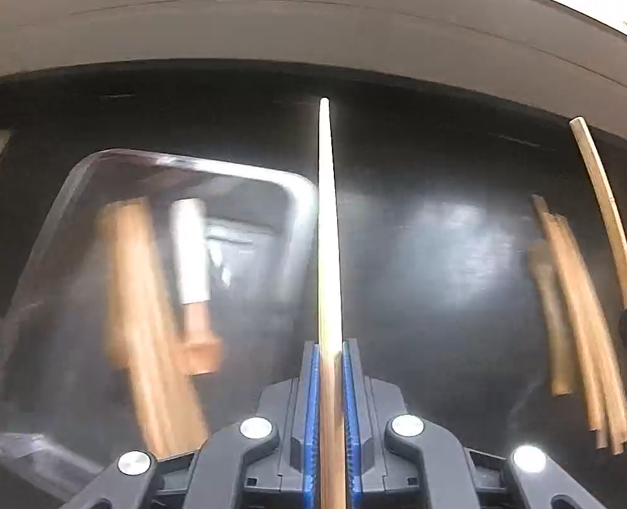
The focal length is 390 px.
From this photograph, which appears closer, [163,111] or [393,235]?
[393,235]

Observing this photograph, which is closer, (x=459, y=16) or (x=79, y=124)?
(x=459, y=16)

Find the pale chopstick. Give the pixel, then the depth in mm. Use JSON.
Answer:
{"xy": [327, 224], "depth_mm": 153}

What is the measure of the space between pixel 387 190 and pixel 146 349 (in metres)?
0.24

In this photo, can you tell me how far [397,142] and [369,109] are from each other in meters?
0.05

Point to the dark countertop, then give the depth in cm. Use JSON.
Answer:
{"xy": [451, 250], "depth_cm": 32.6}

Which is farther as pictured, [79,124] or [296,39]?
[79,124]

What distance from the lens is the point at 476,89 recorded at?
14.28 inches

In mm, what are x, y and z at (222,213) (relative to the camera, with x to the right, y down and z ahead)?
(-78, -35, 326)

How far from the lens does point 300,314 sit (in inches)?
11.61

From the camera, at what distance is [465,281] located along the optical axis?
31.3cm

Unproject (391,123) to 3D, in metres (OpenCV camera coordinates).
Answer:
(0.081, -0.137, 0.388)

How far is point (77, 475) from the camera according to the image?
0.725 feet

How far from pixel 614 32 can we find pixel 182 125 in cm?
45.3

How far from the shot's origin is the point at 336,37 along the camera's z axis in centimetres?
33.4

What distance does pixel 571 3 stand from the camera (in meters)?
0.25

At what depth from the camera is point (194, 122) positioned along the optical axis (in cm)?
37.6

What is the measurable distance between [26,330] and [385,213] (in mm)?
312

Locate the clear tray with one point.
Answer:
[82,199]

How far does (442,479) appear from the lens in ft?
0.20
